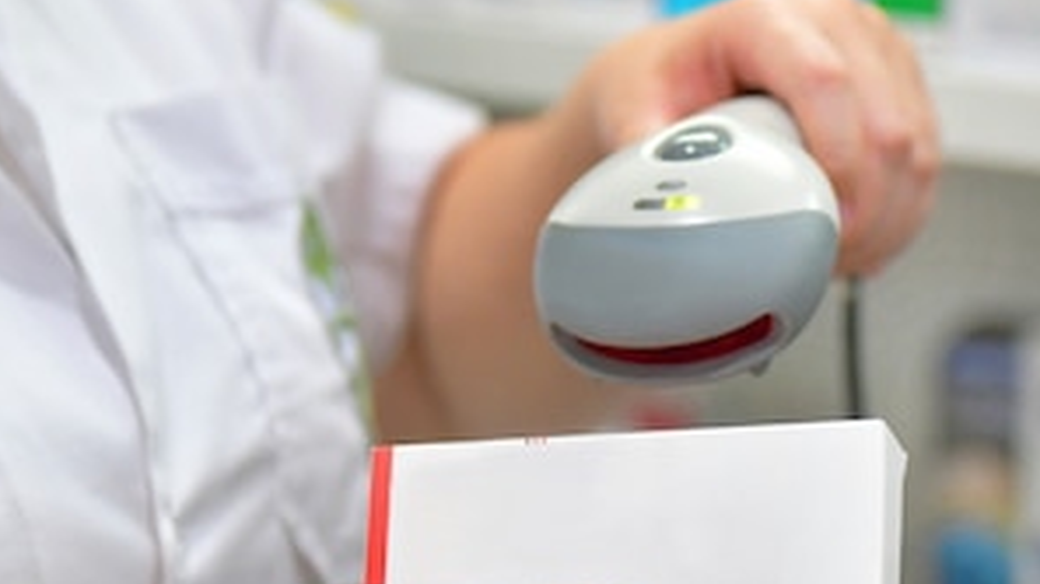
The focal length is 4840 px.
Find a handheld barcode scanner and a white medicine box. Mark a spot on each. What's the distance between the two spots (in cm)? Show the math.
Handheld barcode scanner: pixel (691, 250), depth ~ 123.8 cm
White medicine box: pixel (684, 547), depth ~ 117.0 cm
Offset in the image plane ~ 7.5 cm
Depth offset = 123.8 - 117.0 = 6.8 cm
Total distance = sqrt(offset in the image plane**2 + depth offset**2) = sqrt(7.5**2 + 6.8**2) = 10.1 cm
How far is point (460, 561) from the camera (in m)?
1.175
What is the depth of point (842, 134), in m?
1.345
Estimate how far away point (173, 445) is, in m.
1.394
